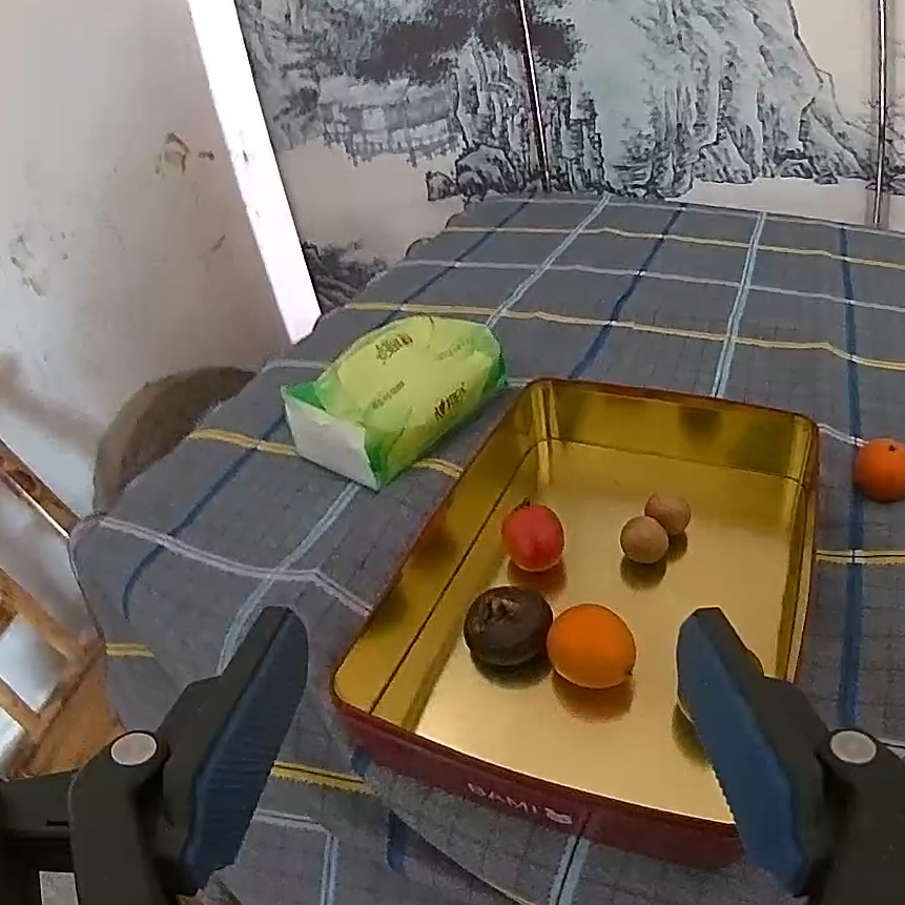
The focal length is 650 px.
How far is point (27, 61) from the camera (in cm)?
63.3
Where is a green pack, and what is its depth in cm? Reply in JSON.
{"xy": [416, 377], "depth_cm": 41.3}
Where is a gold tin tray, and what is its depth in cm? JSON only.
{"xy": [614, 766], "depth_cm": 24.7}
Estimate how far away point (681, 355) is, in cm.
48.4
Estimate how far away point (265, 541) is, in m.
0.381
